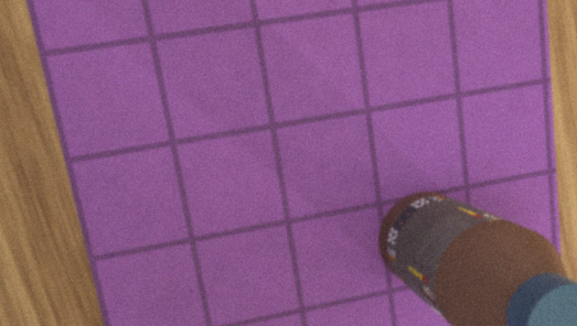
Operator: Distance of point (230, 171) relative to the bottle located at (491, 279)? (in cm)
Robot: I'd say 13.9 centimetres.
Operator: please estimate depth for point (62, 260)
(in cm)
Robot: It's 28.3 centimetres away.
Operator: Compared with point (492, 269), is point (123, 63) farther from the camera? Answer yes or no.
Robot: yes
